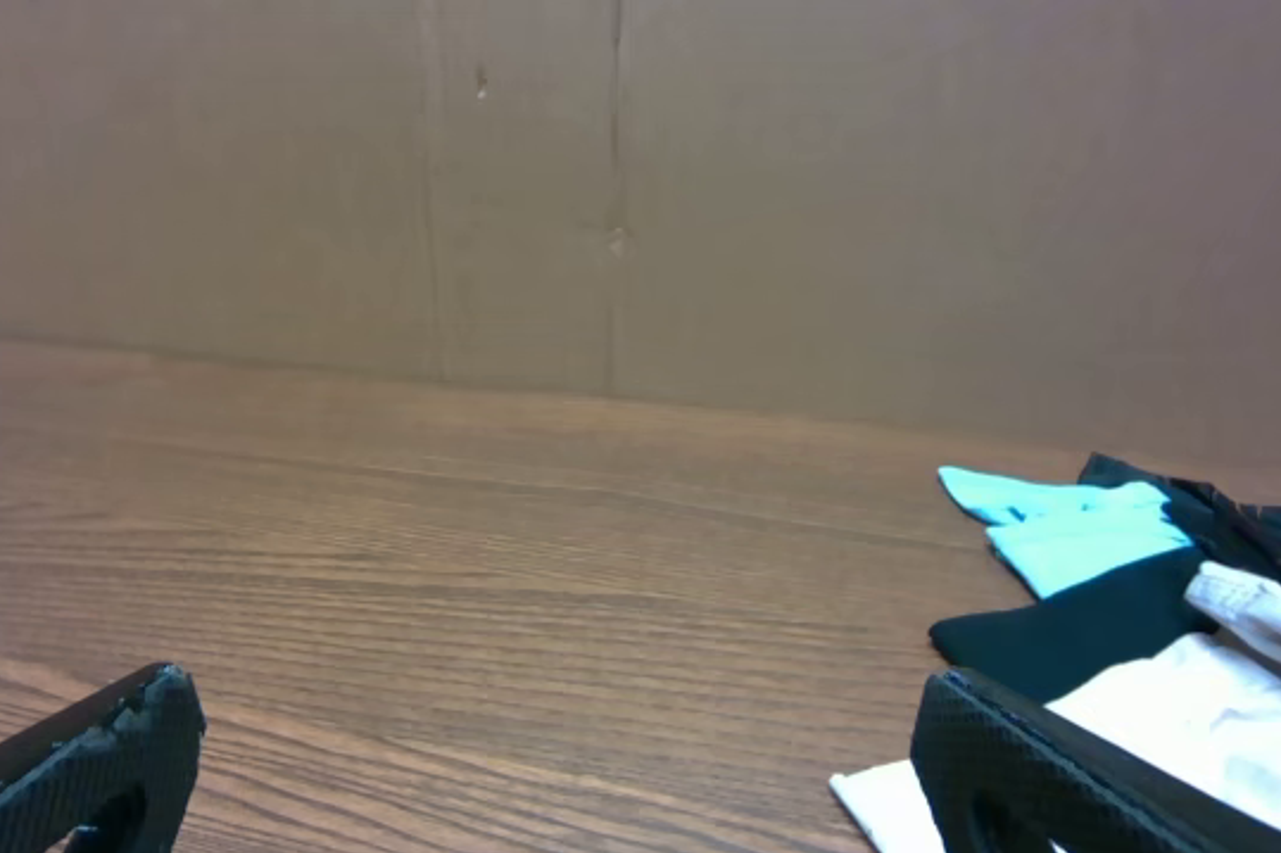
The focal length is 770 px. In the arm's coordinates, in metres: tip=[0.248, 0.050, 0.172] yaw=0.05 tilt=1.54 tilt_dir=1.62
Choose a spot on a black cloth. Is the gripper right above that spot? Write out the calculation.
Black cloth: at (1042, 645)
Where the gripper would land: below the image
Error right in the image ≈ 0.228 m
Error up in the image ≈ 0.208 m
Image right, in the arm's axes = (cos(yaw), sin(yaw)) = (cos(0.05), sin(0.05)) = (0.999, 0.050)
Image up, in the arm's axes = (-sin(yaw), cos(yaw)) = (-0.050, 0.999)
Move = error right × image right + error up × image up = 0.228 × (0.999, 0.050) + 0.208 × (-0.050, 0.999) = (0.217, 0.219) m
Target = tip + move = (0.248, 0.050) + (0.217, 0.219) = (0.465, 0.269) m
Distance to move = √(0.217² + 0.219²) = 0.308 m
Lined up (within 0.02 m)? 0.308 ≥ 0.02, so no
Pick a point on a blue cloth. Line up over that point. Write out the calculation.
Blue cloth: at (1073, 531)
Where the gripper would land: below the image
Error right in the image ≈ 0.292 m
Error up in the image ≈ 0.295 m
Image right, in the arm's axes = (cos(yaw), sin(yaw)) = (cos(0.05), sin(0.05)) = (0.999, 0.050)
Image up, in the arm's axes = (-sin(yaw), cos(yaw)) = (-0.050, 0.999)
Move = error right × image right + error up × image up = 0.292 × (0.999, 0.050) + 0.295 × (-0.050, 0.999) = (0.277, 0.309) m
Target = tip + move = (0.248, 0.050) + (0.277, 0.309) = (0.525, 0.359) m
Distance to move = √(0.277² + 0.309²) = 0.415 m
Lined up already (within 0.02 m)? 0.415 ≥ 0.02, so no
